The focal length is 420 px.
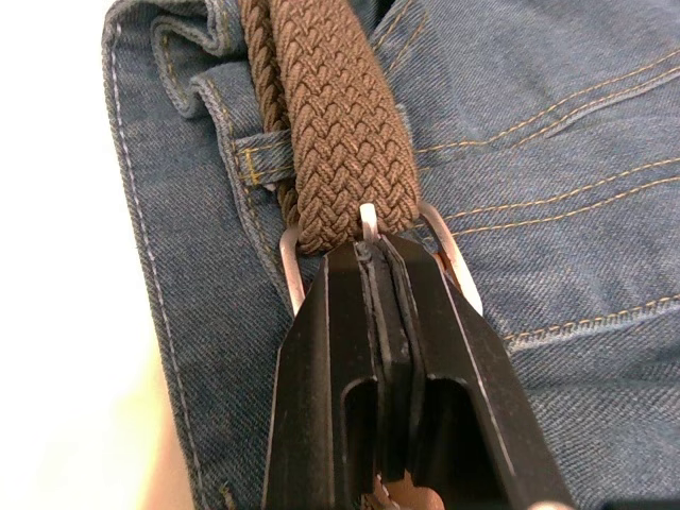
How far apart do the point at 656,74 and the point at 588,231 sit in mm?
89

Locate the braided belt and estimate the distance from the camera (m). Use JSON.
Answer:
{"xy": [335, 128], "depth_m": 0.097}

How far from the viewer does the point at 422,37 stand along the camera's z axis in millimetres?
139

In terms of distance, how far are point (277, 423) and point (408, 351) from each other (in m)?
0.021

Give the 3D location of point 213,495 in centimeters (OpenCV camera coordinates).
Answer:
(-2.9, 5.5, 9.4)

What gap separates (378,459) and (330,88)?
7.9cm

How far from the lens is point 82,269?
12.3 cm

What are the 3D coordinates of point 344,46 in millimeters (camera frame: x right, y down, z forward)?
(0, -51, 104)

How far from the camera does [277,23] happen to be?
0.102m

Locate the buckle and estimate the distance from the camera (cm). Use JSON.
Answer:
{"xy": [367, 251], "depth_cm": 8.9}

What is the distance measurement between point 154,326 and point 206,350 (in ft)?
0.064

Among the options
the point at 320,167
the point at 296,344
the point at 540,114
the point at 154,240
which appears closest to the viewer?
the point at 296,344

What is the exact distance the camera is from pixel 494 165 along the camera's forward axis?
13.5cm

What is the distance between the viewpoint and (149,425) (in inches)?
4.15

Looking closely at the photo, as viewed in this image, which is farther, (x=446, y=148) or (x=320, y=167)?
(x=446, y=148)

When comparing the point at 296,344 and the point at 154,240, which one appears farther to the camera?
the point at 154,240

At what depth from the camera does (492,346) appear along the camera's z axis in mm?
61

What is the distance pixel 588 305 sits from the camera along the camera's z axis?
11.2cm

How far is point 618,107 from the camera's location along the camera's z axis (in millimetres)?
155
